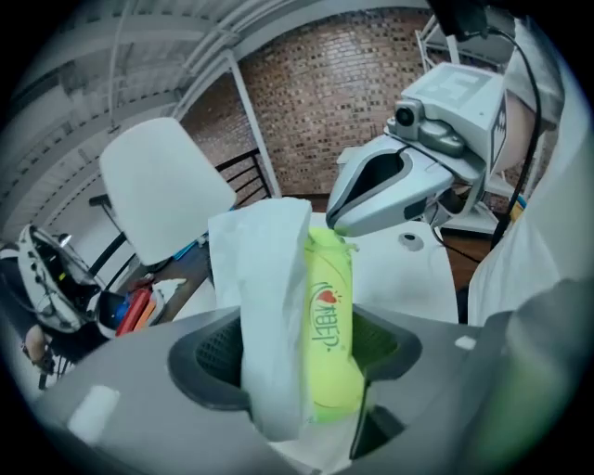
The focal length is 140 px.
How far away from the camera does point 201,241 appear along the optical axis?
0.27 meters

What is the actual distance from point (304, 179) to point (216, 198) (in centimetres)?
216.6

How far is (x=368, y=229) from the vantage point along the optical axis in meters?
0.10

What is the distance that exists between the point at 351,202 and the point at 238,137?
2869mm

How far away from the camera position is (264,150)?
6.482 ft

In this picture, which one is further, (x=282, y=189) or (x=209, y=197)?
(x=282, y=189)

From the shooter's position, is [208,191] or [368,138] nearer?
[208,191]

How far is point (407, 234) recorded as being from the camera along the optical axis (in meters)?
0.32

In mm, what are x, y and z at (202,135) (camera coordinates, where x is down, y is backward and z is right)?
(-2221, -2325, -2064)

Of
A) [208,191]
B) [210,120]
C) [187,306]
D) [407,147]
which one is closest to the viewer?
[407,147]

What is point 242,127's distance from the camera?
192.9 cm

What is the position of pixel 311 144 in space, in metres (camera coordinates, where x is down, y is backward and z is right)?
(-1.292, -1.735, 0.201)

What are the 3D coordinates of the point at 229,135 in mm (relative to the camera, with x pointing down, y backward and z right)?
(-1889, -2130, -1254)

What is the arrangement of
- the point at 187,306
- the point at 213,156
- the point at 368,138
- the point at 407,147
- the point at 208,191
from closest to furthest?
1. the point at 407,147
2. the point at 208,191
3. the point at 187,306
4. the point at 368,138
5. the point at 213,156

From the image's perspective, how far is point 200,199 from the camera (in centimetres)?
17.5

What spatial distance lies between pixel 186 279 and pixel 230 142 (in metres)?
2.81

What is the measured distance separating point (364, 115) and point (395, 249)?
1.79 m

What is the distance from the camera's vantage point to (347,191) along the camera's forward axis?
0.365ft

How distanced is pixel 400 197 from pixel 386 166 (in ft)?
0.17

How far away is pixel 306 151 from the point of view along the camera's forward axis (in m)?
1.84

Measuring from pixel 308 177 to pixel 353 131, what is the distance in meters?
0.94

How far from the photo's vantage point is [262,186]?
234.6cm

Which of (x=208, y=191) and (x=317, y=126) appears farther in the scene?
(x=317, y=126)
